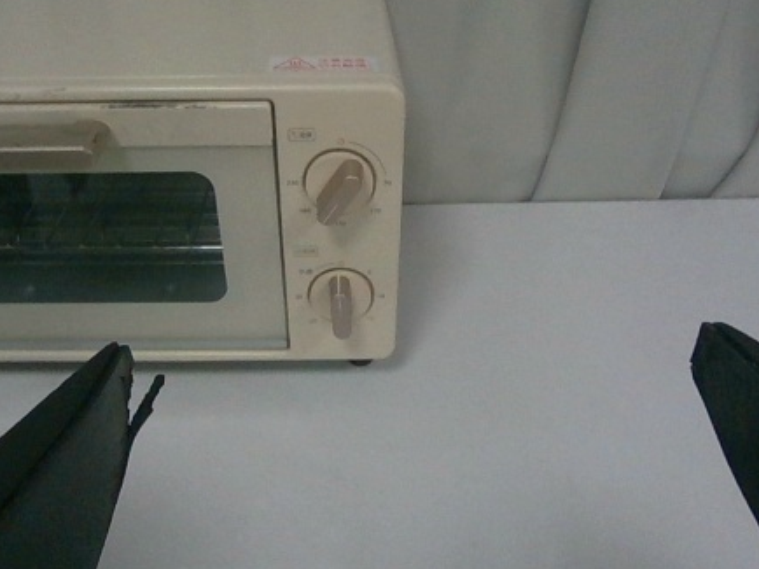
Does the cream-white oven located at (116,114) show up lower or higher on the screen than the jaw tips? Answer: higher
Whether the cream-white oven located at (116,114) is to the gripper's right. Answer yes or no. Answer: no
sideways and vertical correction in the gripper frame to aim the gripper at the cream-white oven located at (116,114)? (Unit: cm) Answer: 11.3 to the left; 6.7 down
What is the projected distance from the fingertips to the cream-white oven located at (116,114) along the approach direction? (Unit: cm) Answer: 23.6
